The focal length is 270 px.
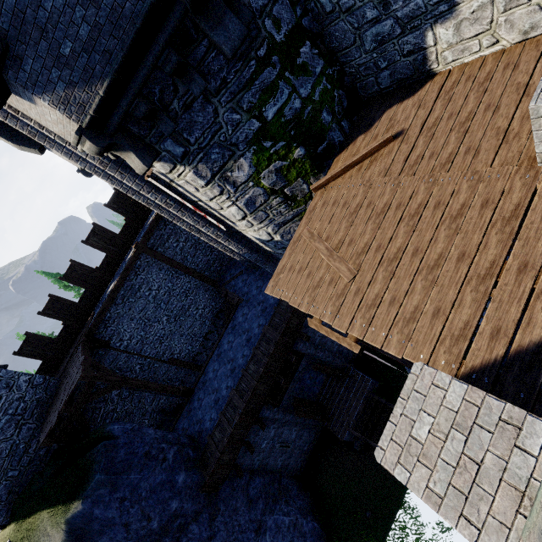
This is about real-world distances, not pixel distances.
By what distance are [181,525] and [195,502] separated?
754 millimetres

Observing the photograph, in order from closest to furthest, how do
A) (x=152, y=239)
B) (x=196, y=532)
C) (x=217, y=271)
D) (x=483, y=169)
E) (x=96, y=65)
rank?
(x=483, y=169), (x=96, y=65), (x=196, y=532), (x=152, y=239), (x=217, y=271)

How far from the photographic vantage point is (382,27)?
5281 millimetres

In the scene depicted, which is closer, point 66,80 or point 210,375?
point 66,80

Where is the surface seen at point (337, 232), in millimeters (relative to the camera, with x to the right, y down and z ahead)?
(1363, -790, 5555)

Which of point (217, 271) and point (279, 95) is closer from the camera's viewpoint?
point (279, 95)

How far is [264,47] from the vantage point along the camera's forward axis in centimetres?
527

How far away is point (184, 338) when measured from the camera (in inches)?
640

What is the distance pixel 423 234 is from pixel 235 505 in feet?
41.4

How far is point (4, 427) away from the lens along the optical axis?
10.5 metres

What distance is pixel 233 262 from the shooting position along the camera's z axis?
16.4 m

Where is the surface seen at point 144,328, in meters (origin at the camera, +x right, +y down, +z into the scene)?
(-6.93, 3.13, 14.84)

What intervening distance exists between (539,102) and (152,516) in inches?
571

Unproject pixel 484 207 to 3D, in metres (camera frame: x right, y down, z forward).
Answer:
(2.97, -0.89, 3.76)

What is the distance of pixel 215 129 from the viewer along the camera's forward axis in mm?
5977

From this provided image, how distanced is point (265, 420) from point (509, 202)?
37.4ft

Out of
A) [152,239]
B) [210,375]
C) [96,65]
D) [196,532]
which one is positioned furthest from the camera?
[152,239]

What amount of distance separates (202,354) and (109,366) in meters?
5.11

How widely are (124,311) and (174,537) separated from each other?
9.61 metres

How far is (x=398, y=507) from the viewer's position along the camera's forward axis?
10656 millimetres

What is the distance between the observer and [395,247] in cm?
446

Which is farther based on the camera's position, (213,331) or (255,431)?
(213,331)

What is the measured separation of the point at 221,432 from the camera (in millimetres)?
10969
